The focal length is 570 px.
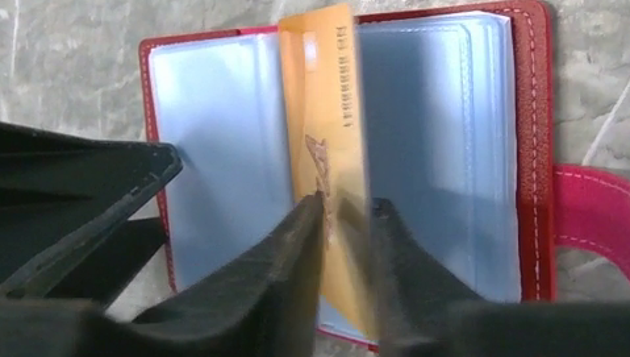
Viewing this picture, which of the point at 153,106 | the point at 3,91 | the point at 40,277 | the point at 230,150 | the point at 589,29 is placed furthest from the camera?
the point at 3,91

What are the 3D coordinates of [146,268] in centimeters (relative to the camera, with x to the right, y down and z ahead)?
(-7.4, 3.9, 26.3)

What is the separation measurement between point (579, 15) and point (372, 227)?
7.1cm

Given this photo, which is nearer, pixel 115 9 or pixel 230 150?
pixel 230 150

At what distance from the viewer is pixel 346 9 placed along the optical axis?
0.13 metres

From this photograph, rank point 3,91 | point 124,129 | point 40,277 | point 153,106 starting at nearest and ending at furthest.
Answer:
point 40,277, point 153,106, point 124,129, point 3,91

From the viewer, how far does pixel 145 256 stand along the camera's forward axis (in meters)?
0.23

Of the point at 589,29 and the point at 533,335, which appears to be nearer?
the point at 533,335

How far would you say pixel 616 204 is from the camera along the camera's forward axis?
0.418 ft

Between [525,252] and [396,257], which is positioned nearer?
[396,257]

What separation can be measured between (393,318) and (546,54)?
0.09 metres

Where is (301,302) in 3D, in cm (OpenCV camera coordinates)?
(-0.2, 2.1, 10.1)

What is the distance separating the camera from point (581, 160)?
136 mm

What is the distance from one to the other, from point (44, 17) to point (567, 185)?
0.24m

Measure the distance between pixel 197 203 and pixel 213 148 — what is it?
1.00 inches

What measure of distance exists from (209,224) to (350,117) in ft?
0.32

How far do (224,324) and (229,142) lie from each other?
0.426 feet

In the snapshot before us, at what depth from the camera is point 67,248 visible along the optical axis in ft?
0.57

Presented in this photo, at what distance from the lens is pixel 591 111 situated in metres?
0.13

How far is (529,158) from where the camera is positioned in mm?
137

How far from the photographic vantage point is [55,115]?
28.3 centimetres

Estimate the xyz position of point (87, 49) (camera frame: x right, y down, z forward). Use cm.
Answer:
(-9.9, -5.7, 25.5)

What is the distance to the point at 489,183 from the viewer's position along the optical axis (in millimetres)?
138
